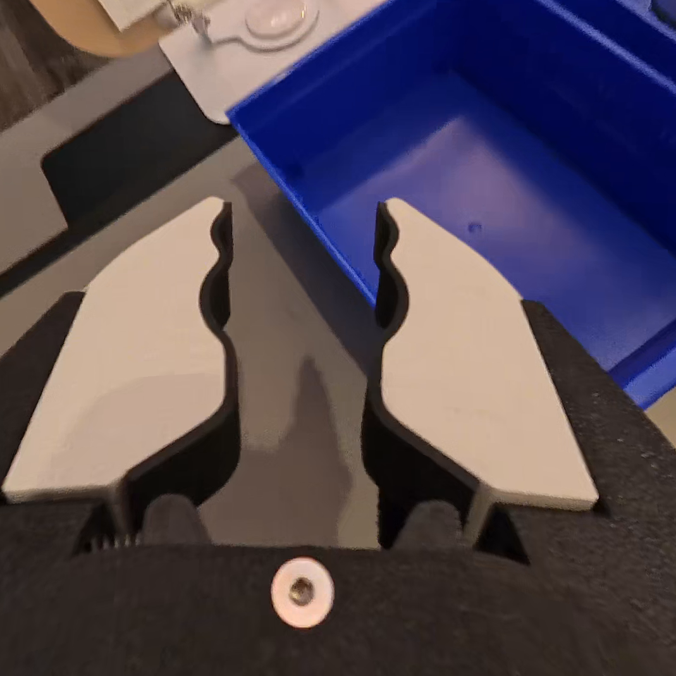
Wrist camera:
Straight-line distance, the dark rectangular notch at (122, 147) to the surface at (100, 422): 0.465 m.
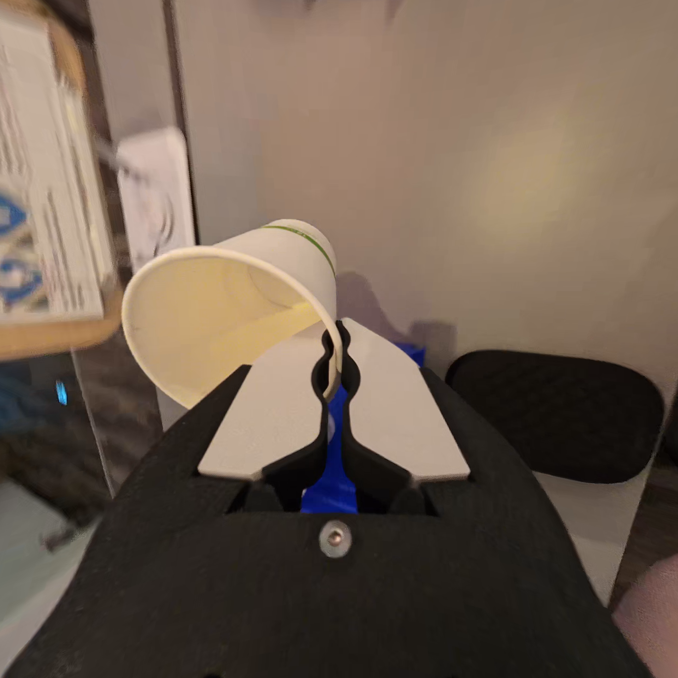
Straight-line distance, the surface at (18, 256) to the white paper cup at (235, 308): 0.316 m.
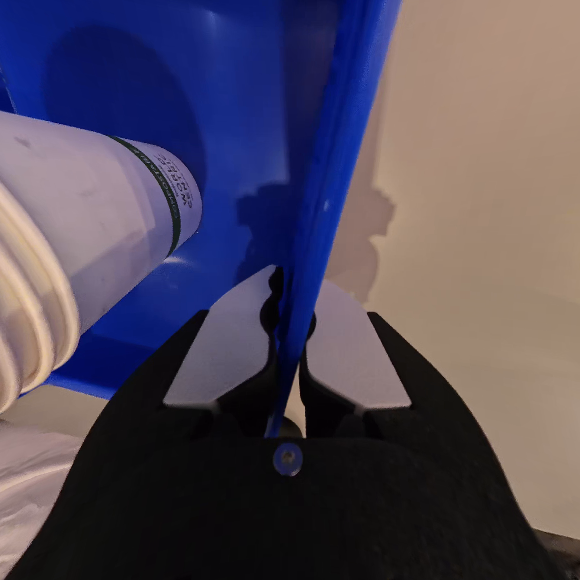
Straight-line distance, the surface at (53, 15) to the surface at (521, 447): 0.463 m.
